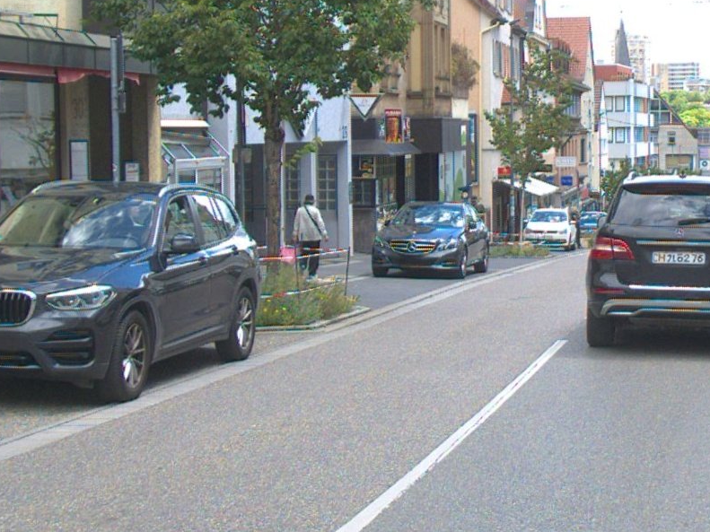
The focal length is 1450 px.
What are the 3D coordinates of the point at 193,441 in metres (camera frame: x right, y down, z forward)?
(-1.04, 1.08, 9.63)

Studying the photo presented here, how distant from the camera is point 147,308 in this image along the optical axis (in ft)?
40.0

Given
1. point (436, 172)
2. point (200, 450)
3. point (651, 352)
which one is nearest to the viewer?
point (200, 450)

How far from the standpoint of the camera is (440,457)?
879cm

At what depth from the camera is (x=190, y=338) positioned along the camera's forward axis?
13065 mm

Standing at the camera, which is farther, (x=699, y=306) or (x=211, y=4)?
(x=211, y=4)

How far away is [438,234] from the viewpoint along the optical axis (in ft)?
93.0

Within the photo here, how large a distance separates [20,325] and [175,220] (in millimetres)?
2747

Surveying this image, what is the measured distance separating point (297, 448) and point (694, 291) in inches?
219

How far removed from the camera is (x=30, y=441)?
32.5ft

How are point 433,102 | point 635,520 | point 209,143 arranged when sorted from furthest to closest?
point 433,102
point 209,143
point 635,520

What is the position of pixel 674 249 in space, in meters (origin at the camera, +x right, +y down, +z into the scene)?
(3.03, -0.14, 13.57)

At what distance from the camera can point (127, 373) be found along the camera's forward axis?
1159cm

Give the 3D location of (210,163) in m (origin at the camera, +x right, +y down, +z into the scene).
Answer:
(-2.66, -1.82, 27.26)

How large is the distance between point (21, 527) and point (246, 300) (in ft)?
24.1

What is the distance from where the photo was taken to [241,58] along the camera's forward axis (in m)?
18.0

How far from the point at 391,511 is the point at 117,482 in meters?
1.77

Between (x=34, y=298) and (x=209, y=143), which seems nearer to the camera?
(x=34, y=298)

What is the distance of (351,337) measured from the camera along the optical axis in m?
16.7

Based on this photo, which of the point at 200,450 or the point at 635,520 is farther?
the point at 200,450

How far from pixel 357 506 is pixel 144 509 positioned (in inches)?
41.7

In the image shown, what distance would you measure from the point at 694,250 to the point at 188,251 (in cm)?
470

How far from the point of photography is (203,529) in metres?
7.04
